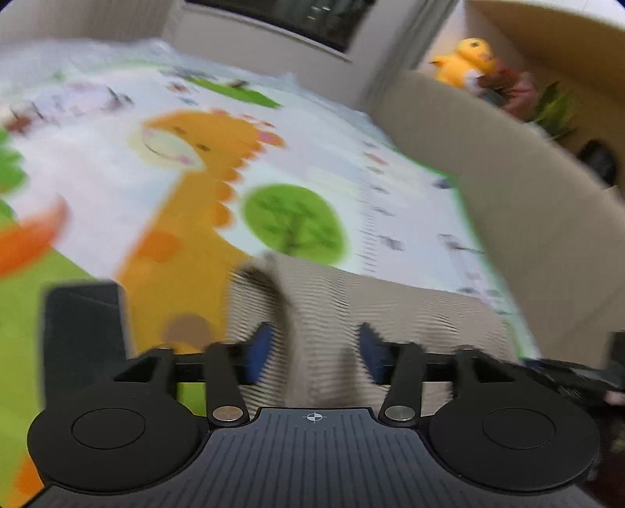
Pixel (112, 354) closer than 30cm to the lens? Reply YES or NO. YES.
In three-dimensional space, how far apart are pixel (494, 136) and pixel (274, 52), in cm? Around 165.3cm.
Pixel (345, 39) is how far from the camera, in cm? Around 167.8cm.
